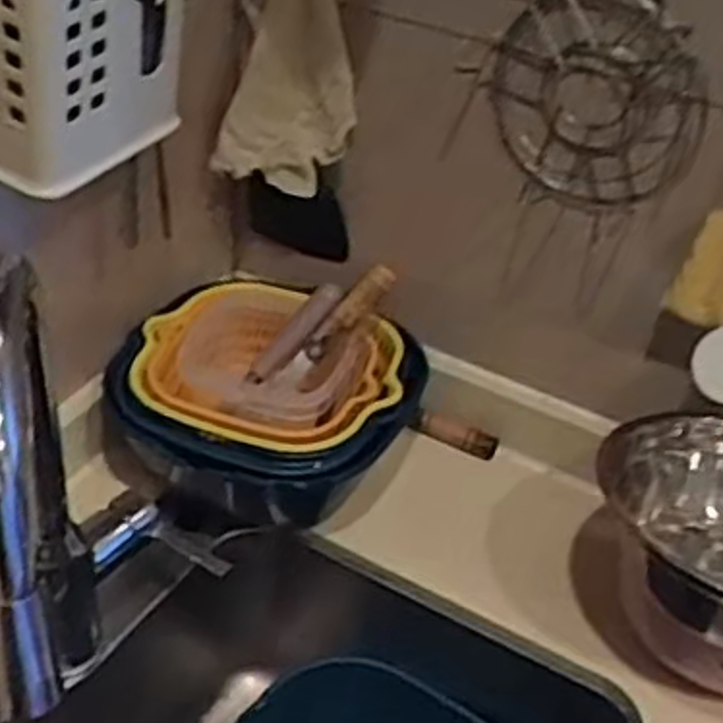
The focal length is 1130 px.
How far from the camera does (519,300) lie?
0.917 m

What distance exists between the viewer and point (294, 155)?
36.00 inches

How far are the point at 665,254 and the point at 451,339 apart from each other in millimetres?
201

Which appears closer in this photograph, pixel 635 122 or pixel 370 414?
pixel 635 122

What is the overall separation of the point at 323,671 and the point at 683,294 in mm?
416

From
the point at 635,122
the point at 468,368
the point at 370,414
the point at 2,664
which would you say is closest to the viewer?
the point at 2,664

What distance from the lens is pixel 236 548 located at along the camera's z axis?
93.9cm

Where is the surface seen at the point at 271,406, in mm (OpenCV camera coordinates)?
(-69, 35, 862)

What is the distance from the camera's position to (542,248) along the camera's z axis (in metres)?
0.871

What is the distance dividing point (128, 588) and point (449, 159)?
0.414m

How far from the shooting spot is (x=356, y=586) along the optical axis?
3.221 feet

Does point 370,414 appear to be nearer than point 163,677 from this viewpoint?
Yes

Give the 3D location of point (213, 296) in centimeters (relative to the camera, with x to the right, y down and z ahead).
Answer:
(-12.6, -5.5, 96.3)

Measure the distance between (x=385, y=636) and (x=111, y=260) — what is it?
422mm

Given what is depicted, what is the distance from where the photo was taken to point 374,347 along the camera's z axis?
93.5 centimetres

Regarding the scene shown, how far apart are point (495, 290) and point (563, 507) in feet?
0.599

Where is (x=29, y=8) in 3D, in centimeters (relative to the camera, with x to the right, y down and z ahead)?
(-18.1, -19.2, 61.7)

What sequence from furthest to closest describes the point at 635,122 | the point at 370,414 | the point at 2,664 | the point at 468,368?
1. the point at 468,368
2. the point at 370,414
3. the point at 635,122
4. the point at 2,664

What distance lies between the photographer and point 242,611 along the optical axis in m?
0.972

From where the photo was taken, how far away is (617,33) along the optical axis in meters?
0.764

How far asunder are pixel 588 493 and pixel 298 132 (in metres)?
0.373

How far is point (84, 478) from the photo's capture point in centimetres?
91.2

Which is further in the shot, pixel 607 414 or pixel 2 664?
pixel 607 414
